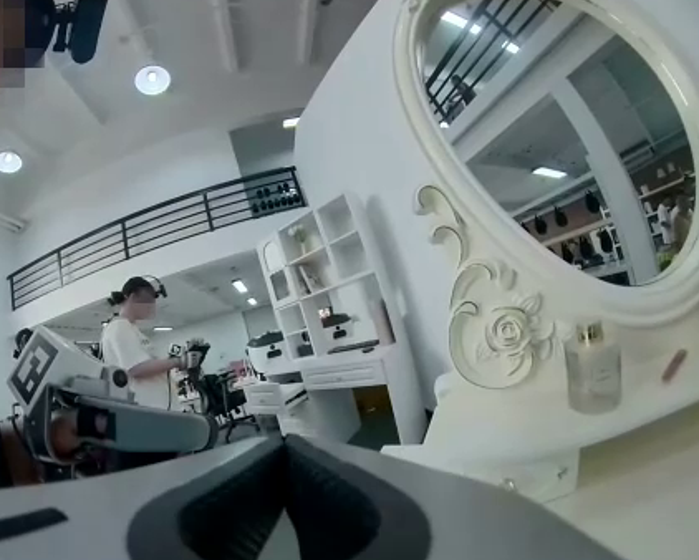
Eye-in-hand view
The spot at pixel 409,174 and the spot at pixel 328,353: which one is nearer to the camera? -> The spot at pixel 409,174.
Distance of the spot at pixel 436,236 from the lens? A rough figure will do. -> 0.4 meters.
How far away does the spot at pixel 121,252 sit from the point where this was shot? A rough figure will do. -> 2.9 meters.
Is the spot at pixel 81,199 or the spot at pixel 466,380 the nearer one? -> The spot at pixel 466,380.
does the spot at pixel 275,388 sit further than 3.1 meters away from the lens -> No.
